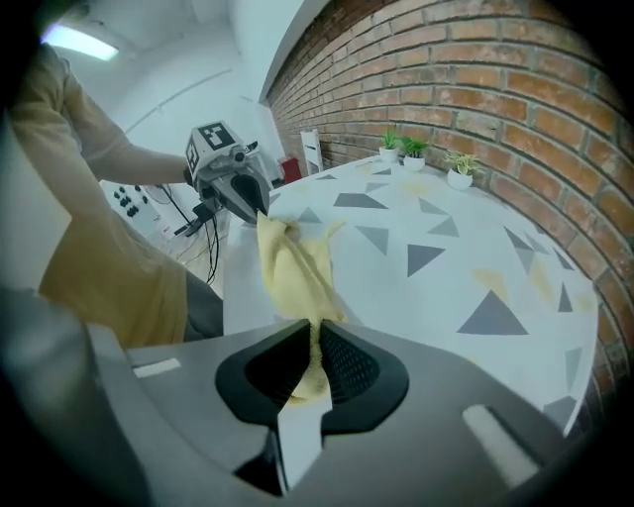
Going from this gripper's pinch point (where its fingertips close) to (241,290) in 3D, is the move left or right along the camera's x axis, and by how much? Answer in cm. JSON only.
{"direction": "left", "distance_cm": 11.4}

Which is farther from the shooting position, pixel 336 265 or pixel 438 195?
pixel 438 195

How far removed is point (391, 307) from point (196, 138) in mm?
362

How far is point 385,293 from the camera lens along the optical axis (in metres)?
0.163

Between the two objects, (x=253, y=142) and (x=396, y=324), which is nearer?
(x=396, y=324)

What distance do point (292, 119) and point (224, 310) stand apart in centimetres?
167.5

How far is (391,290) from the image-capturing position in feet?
0.536

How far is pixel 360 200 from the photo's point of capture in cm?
31.0

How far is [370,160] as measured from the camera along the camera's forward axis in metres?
0.476

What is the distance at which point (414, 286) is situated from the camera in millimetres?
158

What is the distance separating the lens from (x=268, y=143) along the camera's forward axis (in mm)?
1998

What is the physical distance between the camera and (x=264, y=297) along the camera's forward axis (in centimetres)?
19.6

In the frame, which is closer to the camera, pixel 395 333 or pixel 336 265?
pixel 395 333

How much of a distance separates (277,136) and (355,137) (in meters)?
2.013

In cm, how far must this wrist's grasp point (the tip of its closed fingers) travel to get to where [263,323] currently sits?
9.8

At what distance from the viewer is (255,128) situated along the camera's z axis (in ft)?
5.896

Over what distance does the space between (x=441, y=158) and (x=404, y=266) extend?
1.280 feet

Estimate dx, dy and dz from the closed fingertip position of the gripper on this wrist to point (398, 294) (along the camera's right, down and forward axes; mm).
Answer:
(101, 2, 51)

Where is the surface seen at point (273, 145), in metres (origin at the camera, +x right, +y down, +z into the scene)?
(-0.708, -1.635, 2.040)

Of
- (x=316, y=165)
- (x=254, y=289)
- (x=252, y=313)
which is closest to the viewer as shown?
(x=252, y=313)

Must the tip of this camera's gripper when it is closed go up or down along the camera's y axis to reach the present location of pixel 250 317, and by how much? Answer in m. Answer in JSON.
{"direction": "down", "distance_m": 0.040}

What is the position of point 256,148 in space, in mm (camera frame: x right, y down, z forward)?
(-954, -1528, 1930)

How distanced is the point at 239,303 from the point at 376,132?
0.699 m

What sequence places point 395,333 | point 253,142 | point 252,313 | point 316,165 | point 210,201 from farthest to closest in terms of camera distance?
point 253,142, point 316,165, point 210,201, point 252,313, point 395,333

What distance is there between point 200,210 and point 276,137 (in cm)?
173.8

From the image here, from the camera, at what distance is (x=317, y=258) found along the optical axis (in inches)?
8.62

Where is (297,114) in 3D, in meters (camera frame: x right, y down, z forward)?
(-0.180, -1.157, 1.027)
